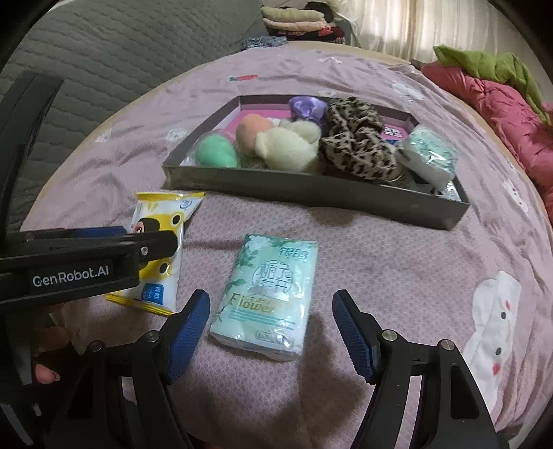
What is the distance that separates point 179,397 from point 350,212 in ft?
0.64

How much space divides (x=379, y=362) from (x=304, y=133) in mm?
174

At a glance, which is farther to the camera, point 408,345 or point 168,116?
point 168,116

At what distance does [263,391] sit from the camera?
0.11 metres

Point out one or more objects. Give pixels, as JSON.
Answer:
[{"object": "grey quilted headboard", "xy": [114, 45]}]

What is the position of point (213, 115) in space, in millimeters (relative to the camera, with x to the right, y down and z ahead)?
(-86, -174, 263)

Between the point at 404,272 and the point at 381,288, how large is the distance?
0.086 feet

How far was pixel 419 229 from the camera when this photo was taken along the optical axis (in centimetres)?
15.7

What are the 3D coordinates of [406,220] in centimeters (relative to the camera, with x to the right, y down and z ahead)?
(12.1, -1.5, 16.5)

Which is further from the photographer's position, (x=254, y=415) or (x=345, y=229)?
(x=345, y=229)

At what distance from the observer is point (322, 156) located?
160mm

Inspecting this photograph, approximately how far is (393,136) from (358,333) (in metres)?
0.30

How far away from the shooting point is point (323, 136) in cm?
17.8

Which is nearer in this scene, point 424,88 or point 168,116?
point 168,116

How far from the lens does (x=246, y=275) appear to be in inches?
5.07

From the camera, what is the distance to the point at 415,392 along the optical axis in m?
0.09

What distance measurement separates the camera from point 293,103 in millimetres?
175

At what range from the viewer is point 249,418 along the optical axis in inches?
3.81
